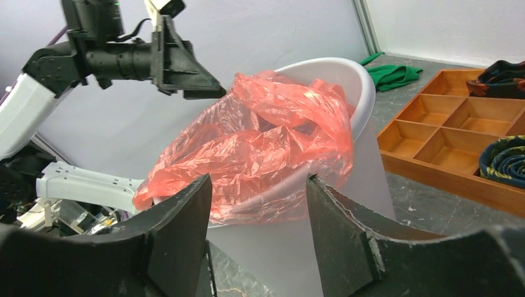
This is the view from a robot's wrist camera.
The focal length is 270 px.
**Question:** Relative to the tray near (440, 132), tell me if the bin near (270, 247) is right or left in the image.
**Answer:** left

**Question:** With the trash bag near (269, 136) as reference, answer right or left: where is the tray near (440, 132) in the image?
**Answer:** right

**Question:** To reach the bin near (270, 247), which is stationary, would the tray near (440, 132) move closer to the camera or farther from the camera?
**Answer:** closer

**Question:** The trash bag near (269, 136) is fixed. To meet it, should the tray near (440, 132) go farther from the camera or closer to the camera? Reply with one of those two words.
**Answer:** closer

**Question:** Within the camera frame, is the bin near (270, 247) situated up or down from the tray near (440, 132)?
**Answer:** down

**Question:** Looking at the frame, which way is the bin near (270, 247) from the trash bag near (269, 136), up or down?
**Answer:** down

